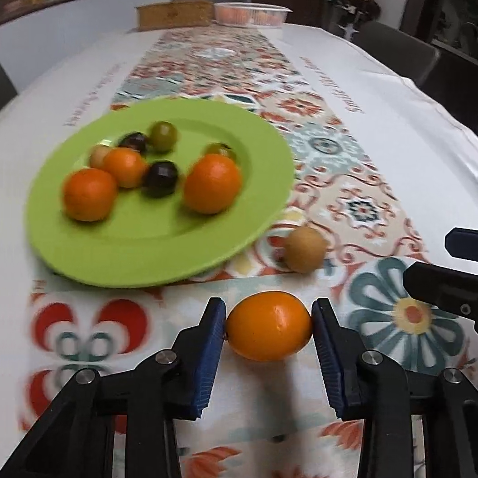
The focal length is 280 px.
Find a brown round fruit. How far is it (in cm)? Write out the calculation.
Pixel: (305, 250)
Edges: (296, 272), (310, 227)
Span in pixels = sqrt((310 - 296)^2 + (272 - 227)^2) = 47 px
Physical span ≈ 2.8 cm
Depth = focal length * physical span / span in pixels = 280 * 2.8 / 47 = 16.7 cm
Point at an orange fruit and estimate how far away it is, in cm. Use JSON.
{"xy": [268, 325], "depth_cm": 10.8}
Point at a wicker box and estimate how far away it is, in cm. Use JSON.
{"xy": [174, 14], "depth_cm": 65.9}
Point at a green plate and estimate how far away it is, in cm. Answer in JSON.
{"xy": [99, 252], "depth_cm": 14.5}
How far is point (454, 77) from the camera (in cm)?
160.3
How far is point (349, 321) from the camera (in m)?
0.152
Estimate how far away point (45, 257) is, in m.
0.129
